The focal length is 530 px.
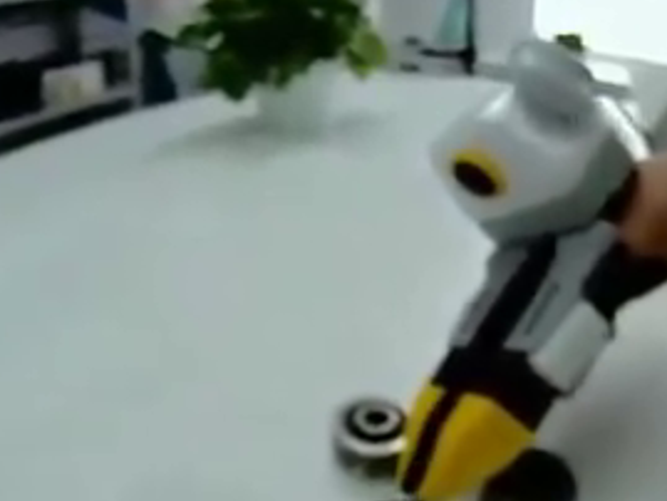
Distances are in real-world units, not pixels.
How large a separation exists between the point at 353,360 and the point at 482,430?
13.4cm

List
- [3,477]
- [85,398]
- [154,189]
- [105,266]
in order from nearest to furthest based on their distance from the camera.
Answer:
[3,477]
[85,398]
[105,266]
[154,189]

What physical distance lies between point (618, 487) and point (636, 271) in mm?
106

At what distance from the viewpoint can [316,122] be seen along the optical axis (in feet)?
2.997

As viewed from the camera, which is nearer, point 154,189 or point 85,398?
point 85,398

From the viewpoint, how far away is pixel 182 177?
688 millimetres

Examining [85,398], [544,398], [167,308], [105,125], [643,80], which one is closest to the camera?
[544,398]

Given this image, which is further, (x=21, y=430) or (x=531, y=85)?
(x=21, y=430)

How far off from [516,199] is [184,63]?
1369 millimetres

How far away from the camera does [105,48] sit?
270.3 centimetres

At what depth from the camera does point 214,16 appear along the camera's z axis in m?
0.831

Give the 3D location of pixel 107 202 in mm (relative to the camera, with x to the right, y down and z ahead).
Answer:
(-283, -66, 619)

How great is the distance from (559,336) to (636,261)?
59 millimetres

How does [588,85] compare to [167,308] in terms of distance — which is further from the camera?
[167,308]

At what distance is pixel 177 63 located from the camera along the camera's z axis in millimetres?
1387

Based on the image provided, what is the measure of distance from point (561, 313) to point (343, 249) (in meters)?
0.286

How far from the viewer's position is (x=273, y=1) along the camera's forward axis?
2.661ft

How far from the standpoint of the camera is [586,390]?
0.277m

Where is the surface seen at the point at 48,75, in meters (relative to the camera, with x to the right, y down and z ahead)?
(-1.327, -0.845, 2.109)

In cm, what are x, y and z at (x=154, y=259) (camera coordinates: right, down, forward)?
(-16.1, 0.5, 45.6)

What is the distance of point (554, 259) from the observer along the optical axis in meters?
0.215

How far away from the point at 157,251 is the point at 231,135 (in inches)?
19.46

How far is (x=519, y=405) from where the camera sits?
18.8 cm
